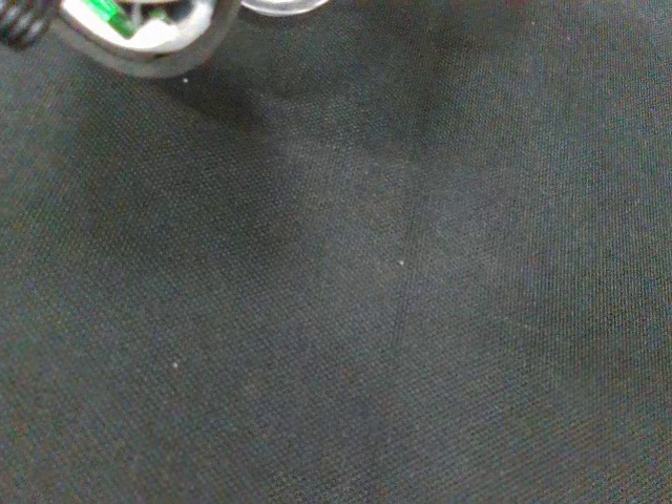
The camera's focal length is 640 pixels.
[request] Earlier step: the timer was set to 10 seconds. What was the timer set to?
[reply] The timer was set to 10 seconds.
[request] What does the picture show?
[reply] A mostly empty dark woven surface with a few pale specks, and at the top edge part of a rounded dark object with white and green inside, a black coil and a clear rounded edge.
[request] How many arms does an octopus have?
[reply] Eight arms
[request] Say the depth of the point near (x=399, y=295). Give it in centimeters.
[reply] 11.3 cm
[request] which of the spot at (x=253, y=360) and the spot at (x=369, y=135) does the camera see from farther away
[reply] the spot at (x=369, y=135)
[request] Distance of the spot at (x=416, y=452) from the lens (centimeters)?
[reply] 10.1 cm
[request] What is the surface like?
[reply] It is a dark grey or black surface with a fine woven texture.
